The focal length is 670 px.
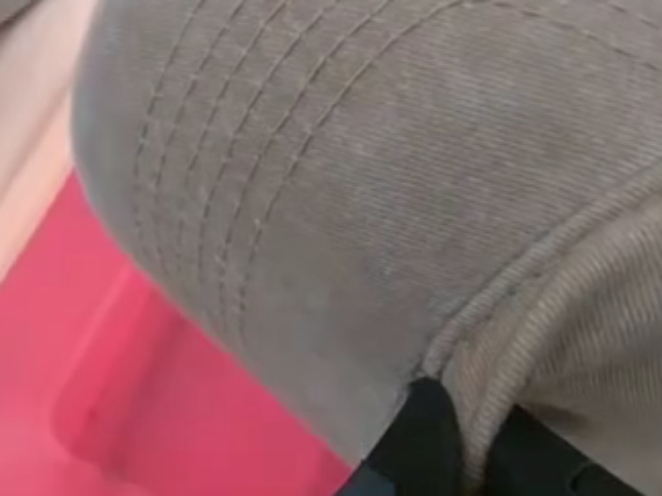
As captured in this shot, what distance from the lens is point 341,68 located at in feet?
0.362

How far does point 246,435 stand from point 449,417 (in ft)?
0.668

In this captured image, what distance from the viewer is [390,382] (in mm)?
108

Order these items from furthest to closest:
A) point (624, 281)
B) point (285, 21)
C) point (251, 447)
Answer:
point (251, 447) > point (285, 21) > point (624, 281)

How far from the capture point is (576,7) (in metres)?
0.101

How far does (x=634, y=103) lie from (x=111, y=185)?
0.323ft

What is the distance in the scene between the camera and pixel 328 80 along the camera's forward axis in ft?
0.364

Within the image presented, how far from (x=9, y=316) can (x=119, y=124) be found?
124 mm

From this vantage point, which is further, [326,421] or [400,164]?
[326,421]

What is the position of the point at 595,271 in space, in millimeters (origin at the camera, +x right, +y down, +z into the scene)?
(36, 3, 88)

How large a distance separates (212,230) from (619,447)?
8.2cm

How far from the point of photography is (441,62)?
104 mm

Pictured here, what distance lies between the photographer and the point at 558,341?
0.295 ft

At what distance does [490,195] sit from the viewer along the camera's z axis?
0.098 m

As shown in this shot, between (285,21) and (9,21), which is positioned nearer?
(285,21)

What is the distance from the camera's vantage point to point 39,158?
11.63 inches

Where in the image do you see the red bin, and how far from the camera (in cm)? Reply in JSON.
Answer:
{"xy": [128, 408], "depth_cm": 27.7}

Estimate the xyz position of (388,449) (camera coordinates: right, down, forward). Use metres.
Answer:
(0.007, 0.024, 0.077)
